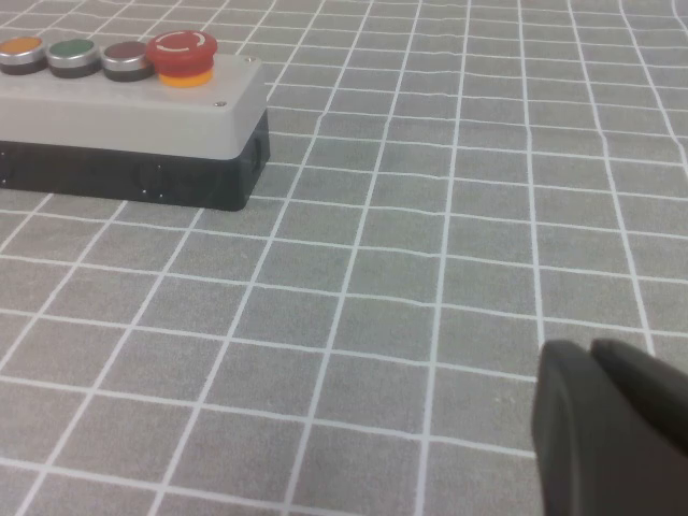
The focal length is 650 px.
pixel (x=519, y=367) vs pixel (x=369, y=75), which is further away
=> pixel (x=369, y=75)
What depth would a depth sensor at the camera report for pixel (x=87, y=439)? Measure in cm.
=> 26.1
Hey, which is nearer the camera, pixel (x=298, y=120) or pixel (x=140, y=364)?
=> pixel (x=140, y=364)
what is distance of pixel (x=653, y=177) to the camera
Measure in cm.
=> 39.1
